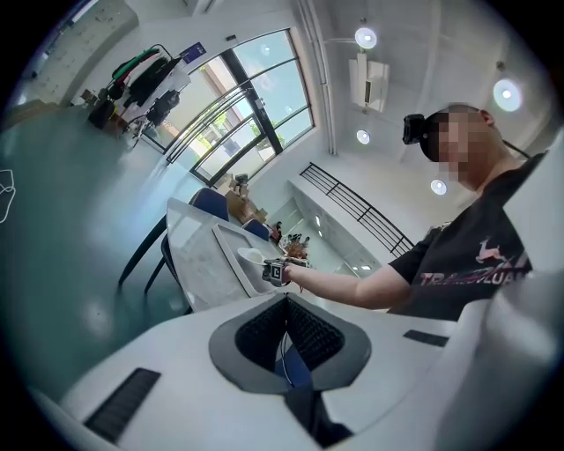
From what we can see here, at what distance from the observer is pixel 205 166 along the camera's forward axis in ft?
10.92

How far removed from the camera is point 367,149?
453.7 cm

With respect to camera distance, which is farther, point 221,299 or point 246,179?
point 246,179

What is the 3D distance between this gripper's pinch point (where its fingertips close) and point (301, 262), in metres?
0.43

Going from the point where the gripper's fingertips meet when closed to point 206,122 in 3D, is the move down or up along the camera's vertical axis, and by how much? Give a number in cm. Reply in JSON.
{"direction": "up", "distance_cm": 261.7}

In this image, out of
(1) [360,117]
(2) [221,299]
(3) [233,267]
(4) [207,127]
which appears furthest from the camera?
(1) [360,117]

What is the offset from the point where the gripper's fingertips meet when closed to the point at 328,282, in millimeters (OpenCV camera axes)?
(126, 113, 262)

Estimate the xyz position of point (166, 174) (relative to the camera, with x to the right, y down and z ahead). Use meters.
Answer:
(-2.458, -1.100, 2.182)

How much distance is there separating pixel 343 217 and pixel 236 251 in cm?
422.6

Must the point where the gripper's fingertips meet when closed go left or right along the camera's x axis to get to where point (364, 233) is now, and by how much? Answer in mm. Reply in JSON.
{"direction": "right", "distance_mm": 2525}

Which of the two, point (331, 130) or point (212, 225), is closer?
point (212, 225)

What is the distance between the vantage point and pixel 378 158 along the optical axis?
4.30 m

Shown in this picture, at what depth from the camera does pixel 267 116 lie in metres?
3.24

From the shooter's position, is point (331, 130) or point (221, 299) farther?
point (331, 130)

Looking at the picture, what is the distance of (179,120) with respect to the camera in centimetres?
208.6

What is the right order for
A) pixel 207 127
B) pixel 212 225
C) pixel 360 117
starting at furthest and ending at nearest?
pixel 360 117, pixel 207 127, pixel 212 225

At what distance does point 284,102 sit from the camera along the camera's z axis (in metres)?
3.17

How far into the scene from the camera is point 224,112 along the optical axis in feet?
8.43

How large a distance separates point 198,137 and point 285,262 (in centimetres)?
387.8

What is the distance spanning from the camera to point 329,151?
5291 mm

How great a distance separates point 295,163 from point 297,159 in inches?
6.04

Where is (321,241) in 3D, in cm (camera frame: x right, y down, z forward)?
(172.8, 69.1, 596.9)

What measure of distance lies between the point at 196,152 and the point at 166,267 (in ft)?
10.71

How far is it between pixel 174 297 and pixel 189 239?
2.885 feet

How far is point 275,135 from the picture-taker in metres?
3.87

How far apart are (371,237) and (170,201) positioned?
4.58 m

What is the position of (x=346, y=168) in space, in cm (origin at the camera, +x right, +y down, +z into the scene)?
(247.9, -228.7, 471.1)
